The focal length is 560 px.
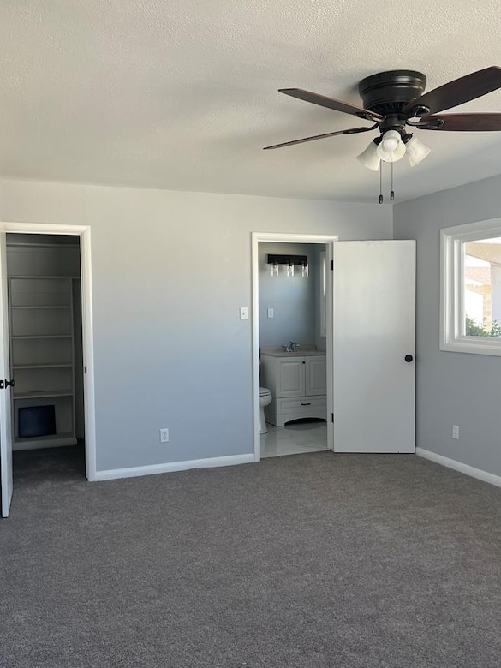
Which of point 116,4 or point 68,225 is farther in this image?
point 68,225

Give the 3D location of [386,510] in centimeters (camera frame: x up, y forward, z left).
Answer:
(-118, 377, -91)

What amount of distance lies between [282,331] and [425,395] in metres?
2.27

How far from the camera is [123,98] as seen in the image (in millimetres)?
2547

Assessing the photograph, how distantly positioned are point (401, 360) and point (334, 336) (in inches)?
25.6

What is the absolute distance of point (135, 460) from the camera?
15.2 feet

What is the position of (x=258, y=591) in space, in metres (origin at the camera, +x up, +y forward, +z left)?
(-1.25, 2.75, -0.04)

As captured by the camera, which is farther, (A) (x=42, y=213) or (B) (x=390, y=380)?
(B) (x=390, y=380)

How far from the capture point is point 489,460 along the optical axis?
436 cm

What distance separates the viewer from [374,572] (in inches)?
115

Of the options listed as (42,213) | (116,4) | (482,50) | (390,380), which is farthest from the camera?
(390,380)

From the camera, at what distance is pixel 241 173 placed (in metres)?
4.03

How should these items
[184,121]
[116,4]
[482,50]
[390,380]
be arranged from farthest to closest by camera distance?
[390,380] > [184,121] > [482,50] > [116,4]

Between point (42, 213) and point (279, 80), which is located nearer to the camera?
point (279, 80)

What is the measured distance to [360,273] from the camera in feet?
17.0

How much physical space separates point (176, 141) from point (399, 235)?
112 inches

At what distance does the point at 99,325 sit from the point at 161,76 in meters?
2.52

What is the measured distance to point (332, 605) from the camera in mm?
2612

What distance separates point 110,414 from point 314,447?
2.03m

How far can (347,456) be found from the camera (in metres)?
5.13

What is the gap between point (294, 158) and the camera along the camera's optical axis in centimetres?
361

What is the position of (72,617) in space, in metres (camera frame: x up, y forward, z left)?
(-1.27, 2.53, 0.80)

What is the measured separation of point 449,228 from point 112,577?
12.0 ft
